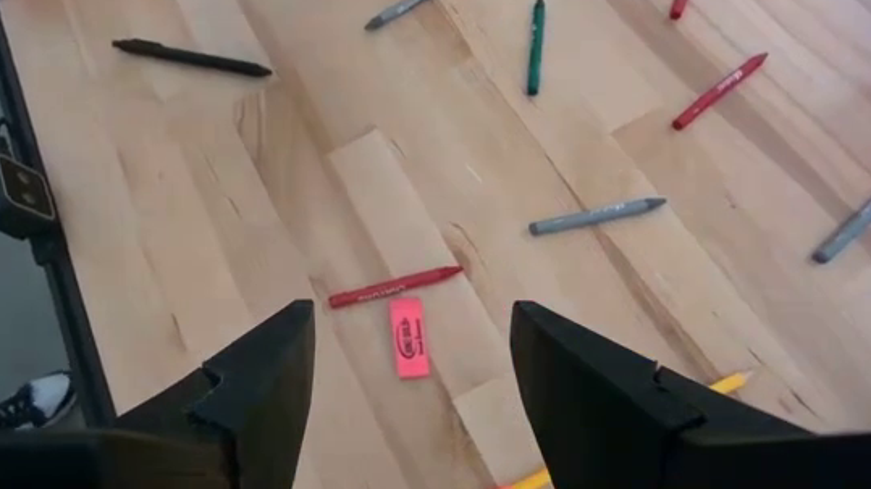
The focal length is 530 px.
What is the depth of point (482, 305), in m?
0.331
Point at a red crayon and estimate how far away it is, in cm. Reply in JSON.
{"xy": [752, 65], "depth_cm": 36.1}
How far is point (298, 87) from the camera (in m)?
0.405
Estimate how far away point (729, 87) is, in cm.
35.9
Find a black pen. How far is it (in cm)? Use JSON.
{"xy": [138, 47], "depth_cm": 43.5}
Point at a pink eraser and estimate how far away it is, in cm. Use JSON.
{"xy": [408, 307], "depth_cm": 33.2}
